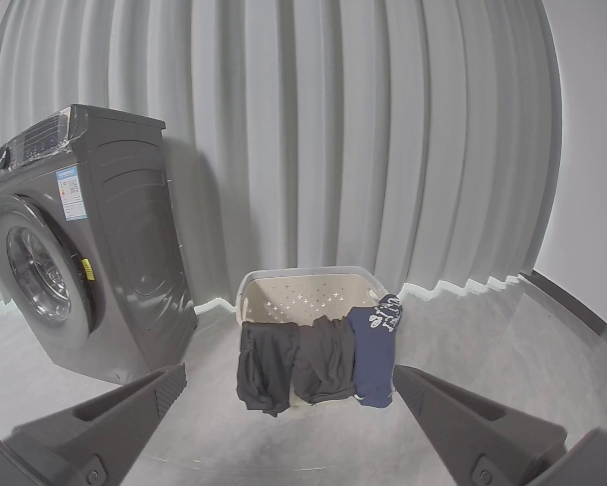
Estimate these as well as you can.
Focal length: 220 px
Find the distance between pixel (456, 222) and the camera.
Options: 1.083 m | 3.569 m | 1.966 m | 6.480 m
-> 1.083 m
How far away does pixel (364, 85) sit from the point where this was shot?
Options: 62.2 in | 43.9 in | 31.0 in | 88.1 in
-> 31.0 in
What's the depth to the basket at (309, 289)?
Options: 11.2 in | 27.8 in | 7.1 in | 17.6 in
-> 27.8 in
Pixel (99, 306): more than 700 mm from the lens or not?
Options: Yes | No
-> No
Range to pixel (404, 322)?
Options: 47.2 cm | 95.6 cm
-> 95.6 cm
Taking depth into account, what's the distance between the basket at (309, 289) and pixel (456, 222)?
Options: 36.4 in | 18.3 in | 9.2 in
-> 36.4 in
